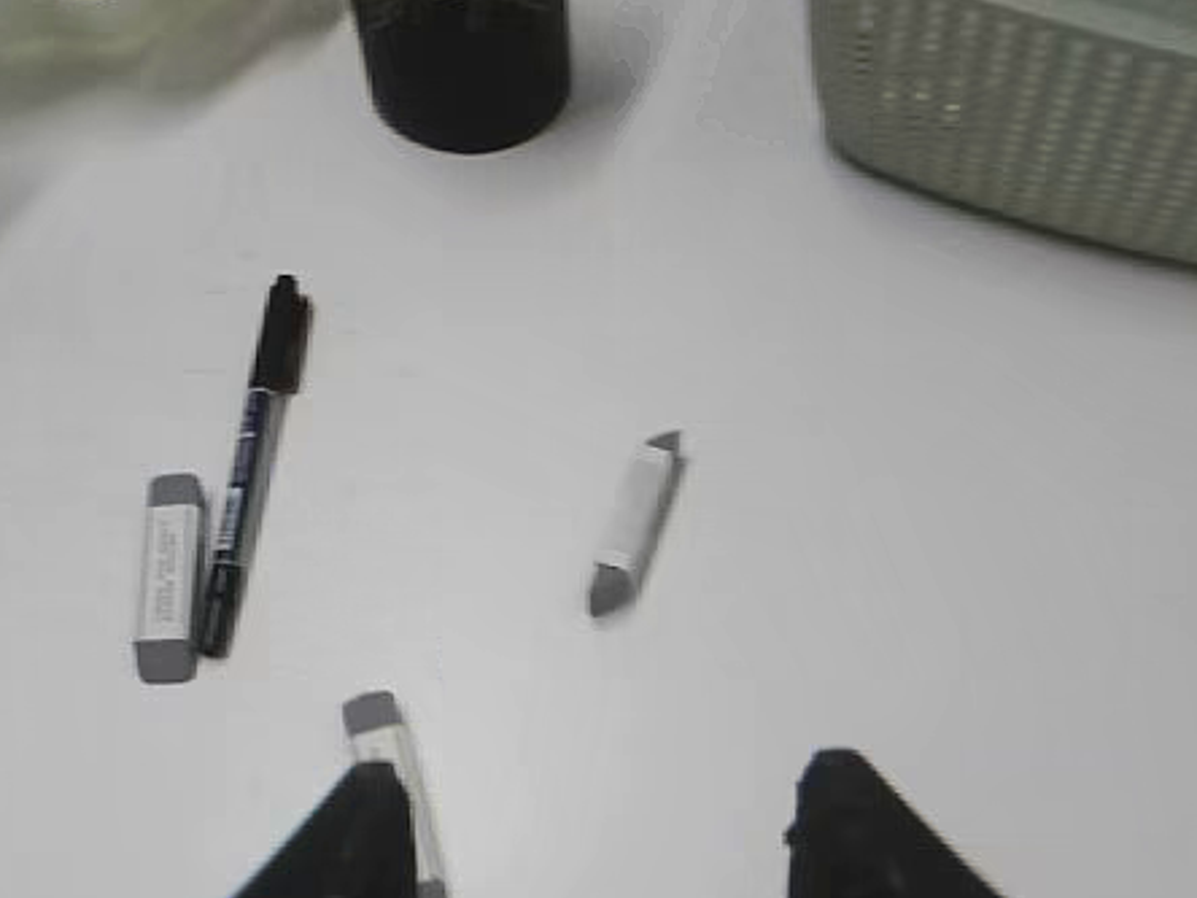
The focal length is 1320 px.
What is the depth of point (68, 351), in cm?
42.0
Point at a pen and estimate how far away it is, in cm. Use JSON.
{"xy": [252, 462], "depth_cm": 39.2}
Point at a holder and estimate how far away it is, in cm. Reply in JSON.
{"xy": [456, 55], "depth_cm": 43.5}
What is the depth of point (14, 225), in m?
0.445
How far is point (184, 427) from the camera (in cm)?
40.6
